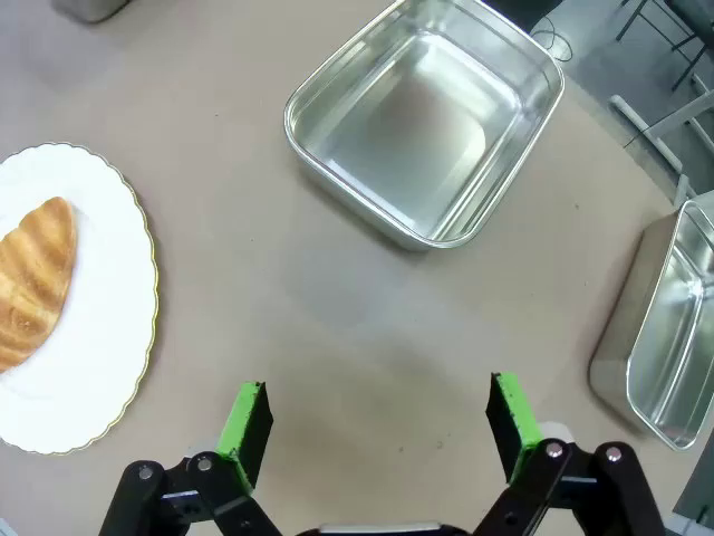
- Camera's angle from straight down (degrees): 11 degrees
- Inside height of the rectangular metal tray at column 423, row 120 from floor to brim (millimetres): 54 millimetres
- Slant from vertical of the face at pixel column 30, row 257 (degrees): 66 degrees
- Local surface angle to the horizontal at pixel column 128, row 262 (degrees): 10 degrees
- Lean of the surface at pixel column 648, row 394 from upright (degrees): 89 degrees
